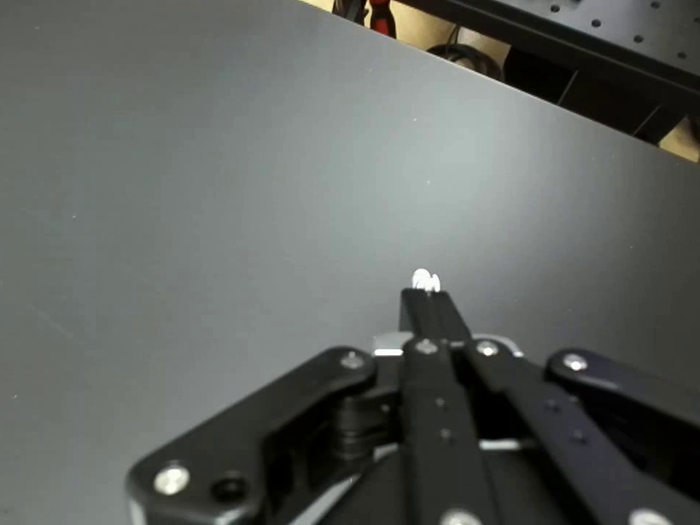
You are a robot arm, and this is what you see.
The distance from the camera to point (407, 153) is thirty-eight centimetres.
The distance from point (275, 223) to point (255, 302) is six centimetres.
The distance from the camera to point (233, 346) is thirty-six centimetres.
Between point (407, 153) and point (290, 454), the distance is thirty centimetres.
The z-distance from the camera to point (290, 454) is ten centimetres.
